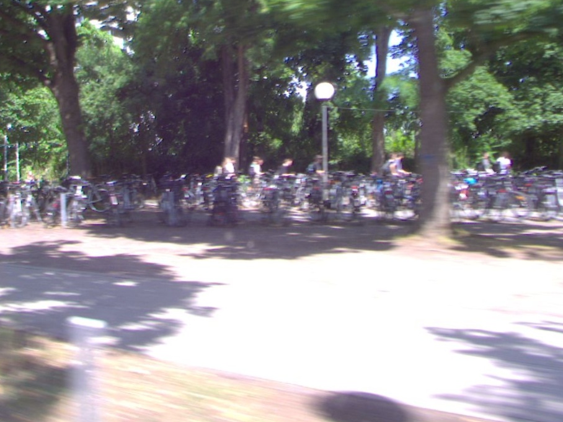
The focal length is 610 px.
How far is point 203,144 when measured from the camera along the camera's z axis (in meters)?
29.0

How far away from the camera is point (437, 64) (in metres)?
9.56

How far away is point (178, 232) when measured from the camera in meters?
12.5

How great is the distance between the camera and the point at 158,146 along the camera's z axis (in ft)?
118

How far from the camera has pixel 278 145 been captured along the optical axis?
1515 inches

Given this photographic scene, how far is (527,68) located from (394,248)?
94.8ft

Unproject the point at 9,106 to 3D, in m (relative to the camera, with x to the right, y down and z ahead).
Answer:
(-15.33, -5.65, 32.58)

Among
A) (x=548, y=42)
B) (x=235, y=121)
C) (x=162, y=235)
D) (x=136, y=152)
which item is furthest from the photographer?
(x=136, y=152)

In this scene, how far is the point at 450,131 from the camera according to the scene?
9816 mm

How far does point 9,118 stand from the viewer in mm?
32730

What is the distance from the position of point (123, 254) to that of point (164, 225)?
445 centimetres

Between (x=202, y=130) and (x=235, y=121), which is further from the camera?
(x=202, y=130)

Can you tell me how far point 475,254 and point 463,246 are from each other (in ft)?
1.22

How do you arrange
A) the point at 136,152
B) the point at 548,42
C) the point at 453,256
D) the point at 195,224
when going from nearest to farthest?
the point at 453,256 → the point at 548,42 → the point at 195,224 → the point at 136,152

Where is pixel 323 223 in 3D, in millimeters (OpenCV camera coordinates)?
(928, 262, 14313)

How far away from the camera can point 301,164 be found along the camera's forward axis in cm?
3440

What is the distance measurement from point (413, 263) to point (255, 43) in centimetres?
478

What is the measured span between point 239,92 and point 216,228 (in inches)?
515

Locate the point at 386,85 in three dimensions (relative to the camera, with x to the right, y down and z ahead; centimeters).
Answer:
(436, -510, 2616)

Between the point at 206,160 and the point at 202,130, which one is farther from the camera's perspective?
the point at 206,160

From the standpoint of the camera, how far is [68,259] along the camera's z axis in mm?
9280

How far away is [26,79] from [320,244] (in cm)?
1254

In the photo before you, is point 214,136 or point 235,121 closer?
point 235,121
